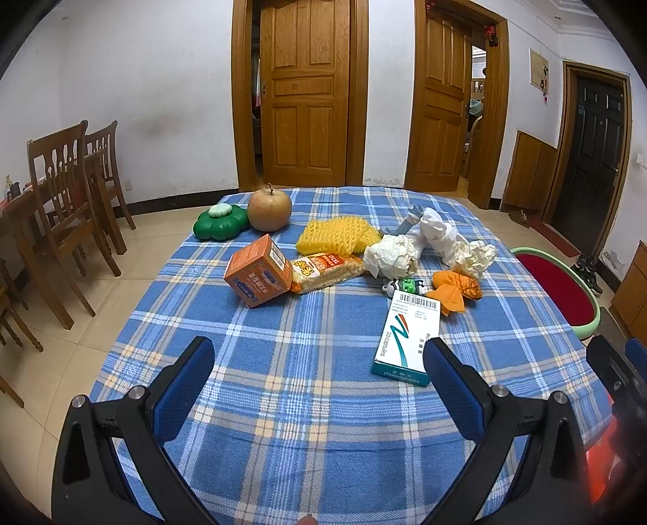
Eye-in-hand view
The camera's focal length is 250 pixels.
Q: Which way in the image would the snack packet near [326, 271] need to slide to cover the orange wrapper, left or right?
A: right
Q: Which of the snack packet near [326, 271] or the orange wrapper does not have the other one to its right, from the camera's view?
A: the orange wrapper
